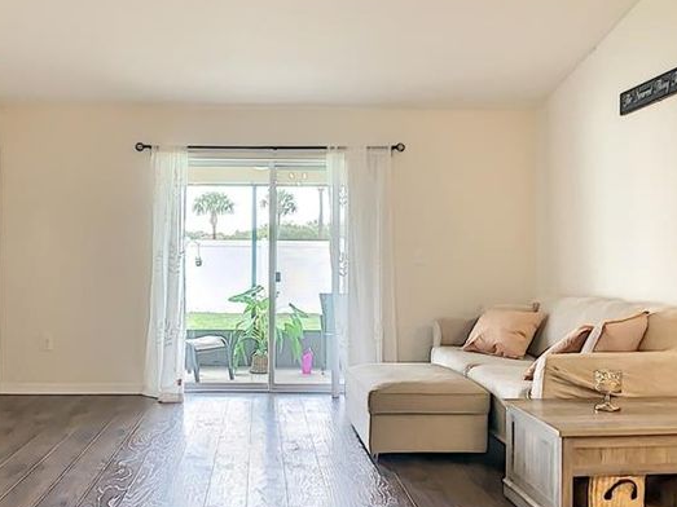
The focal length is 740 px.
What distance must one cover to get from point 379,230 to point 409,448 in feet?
7.58

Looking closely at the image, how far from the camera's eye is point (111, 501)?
3207 mm

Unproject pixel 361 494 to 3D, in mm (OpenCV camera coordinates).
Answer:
(105, 1123, 3390)

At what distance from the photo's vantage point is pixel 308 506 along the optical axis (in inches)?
126

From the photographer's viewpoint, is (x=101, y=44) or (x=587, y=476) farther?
(x=101, y=44)

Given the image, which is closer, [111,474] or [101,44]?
[111,474]

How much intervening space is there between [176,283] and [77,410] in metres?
1.22

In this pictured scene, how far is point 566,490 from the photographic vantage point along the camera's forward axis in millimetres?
2859

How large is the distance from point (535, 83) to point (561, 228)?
3.66 ft

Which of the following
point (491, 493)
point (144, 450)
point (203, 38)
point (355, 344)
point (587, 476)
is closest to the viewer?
point (587, 476)

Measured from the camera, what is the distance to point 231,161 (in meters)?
6.04

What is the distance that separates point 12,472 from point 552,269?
4.13 metres

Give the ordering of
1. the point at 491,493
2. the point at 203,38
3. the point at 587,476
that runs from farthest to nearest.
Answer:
1. the point at 203,38
2. the point at 491,493
3. the point at 587,476

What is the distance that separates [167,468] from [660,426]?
234 centimetres

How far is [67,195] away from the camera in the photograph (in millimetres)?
5857

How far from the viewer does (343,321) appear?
589 centimetres

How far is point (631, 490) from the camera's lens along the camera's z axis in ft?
9.68

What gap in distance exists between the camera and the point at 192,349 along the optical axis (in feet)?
20.0

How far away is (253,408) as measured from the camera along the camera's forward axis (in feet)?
17.8

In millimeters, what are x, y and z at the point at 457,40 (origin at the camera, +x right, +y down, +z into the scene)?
(780, -1402, 5008)

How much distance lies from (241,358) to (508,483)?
3.17 m

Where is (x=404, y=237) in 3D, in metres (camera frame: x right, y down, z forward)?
(0.53, -0.13, 6.08)

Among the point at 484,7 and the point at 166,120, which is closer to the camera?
the point at 484,7
